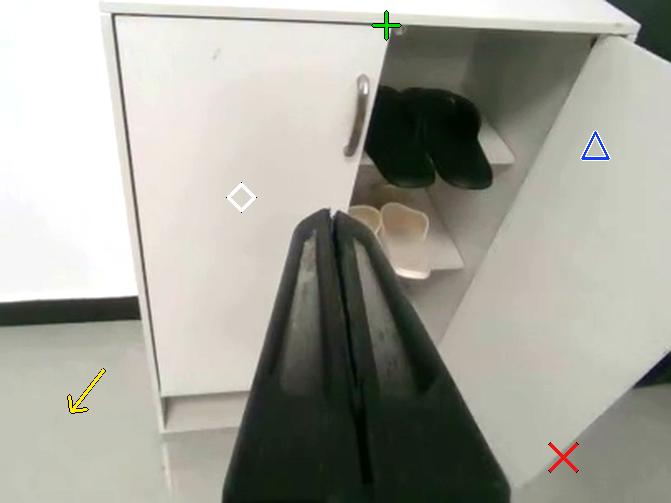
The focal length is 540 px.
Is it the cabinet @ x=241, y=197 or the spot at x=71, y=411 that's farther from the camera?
the spot at x=71, y=411
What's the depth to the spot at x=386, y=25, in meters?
about 0.514 m
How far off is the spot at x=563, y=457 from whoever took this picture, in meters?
about 1.119 m
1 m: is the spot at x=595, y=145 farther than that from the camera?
no
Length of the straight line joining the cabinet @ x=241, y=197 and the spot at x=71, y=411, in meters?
about 0.676 m
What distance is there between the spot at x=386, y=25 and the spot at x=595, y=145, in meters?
about 0.304 m
